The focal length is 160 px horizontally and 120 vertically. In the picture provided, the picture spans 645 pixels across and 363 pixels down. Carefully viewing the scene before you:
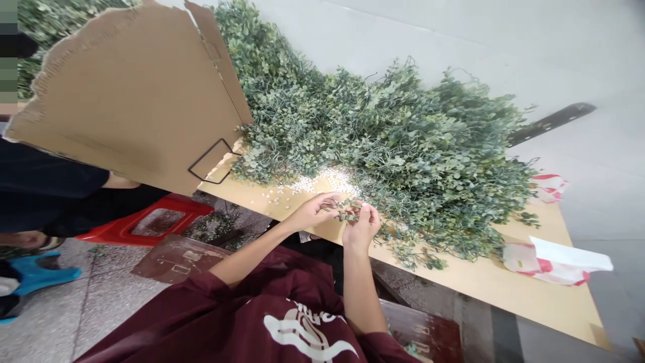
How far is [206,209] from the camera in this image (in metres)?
1.12

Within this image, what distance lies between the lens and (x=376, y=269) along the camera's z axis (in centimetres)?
110.6

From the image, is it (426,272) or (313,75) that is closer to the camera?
(426,272)

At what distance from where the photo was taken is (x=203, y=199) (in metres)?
1.20

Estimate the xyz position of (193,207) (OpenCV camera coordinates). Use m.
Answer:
(-0.775, 0.218, 1.013)

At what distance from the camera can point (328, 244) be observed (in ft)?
1.82

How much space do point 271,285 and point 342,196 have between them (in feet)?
1.13

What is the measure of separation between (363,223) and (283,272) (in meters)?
0.30

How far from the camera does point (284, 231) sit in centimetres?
34.0

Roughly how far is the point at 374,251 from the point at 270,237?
0.28 metres

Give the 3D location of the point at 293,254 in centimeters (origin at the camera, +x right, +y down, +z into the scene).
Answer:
(-7.0, 30.3, 50.5)

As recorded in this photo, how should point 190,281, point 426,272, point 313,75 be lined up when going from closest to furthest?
1. point 190,281
2. point 426,272
3. point 313,75

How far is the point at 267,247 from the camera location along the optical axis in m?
0.34

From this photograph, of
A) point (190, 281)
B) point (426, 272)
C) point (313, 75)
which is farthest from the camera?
point (313, 75)

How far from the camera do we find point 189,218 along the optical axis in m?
0.98

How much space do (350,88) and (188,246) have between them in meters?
0.90

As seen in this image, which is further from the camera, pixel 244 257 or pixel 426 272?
pixel 426 272

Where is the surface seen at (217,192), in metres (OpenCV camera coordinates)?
(-0.284, 0.042, 0.462)

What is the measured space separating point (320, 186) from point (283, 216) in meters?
0.16

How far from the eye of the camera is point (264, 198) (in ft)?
1.50

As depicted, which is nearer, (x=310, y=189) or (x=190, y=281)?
(x=190, y=281)

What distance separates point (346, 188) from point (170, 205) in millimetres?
959

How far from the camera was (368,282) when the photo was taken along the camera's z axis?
1.058ft
